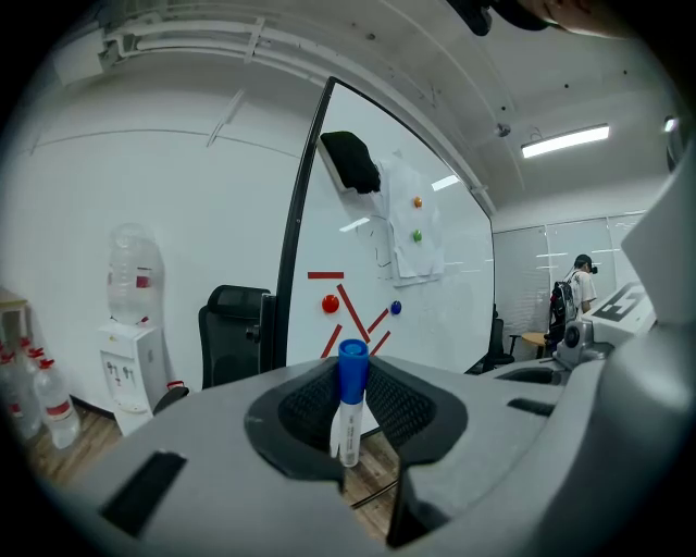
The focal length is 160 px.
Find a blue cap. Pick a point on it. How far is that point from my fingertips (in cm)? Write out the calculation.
Where the fingertips would meet: at (360, 352), depth ≈ 11.0 cm
Blue cap: at (353, 355), depth ≈ 10.1 cm
Forward = object depth - fingertip depth = 10.1 - 11.0 = -0.9 cm
Right of the fingertips ≈ -0.5 cm
Down from the fingertips ≈ -0.3 cm
Distance = √(forward² + right² + down²) = √((-0.9)² + (-0.5)² + (-0.3)²) = 1.1 cm
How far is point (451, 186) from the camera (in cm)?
55.7
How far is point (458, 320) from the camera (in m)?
0.52
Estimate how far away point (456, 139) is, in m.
1.64
